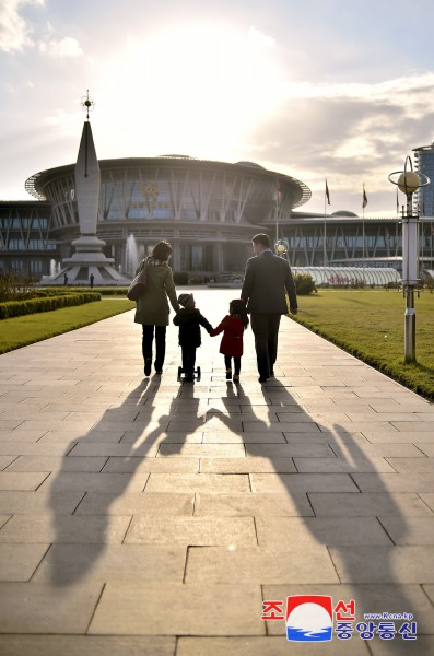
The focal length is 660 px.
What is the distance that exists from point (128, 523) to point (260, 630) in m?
1.40

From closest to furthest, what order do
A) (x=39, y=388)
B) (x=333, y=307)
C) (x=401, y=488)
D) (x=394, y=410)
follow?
1. (x=401, y=488)
2. (x=394, y=410)
3. (x=39, y=388)
4. (x=333, y=307)

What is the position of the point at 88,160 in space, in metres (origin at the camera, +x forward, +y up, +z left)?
(71.88, 18.20, 13.99)

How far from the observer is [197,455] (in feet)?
18.5

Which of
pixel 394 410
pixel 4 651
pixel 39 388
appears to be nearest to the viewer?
pixel 4 651

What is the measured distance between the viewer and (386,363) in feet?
35.8

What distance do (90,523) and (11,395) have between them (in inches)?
192

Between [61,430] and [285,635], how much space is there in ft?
13.7

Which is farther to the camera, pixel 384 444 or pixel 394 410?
pixel 394 410

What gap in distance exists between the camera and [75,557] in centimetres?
352

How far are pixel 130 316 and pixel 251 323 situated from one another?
16793 mm

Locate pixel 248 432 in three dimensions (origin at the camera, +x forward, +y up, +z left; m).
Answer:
(6.54, -1.03, -0.31)

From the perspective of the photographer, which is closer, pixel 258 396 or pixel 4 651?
pixel 4 651

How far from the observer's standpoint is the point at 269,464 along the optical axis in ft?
17.6

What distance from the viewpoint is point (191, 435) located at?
6391mm

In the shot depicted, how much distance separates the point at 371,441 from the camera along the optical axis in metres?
6.08

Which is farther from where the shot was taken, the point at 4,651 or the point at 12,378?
the point at 12,378

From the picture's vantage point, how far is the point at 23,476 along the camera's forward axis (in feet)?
16.5

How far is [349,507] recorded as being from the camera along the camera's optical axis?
14.2 feet

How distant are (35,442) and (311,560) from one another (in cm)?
338

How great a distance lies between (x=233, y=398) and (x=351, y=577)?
17.1 feet

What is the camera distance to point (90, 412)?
24.5 feet

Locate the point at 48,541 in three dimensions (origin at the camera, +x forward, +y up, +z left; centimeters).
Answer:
(373, -120, 95)
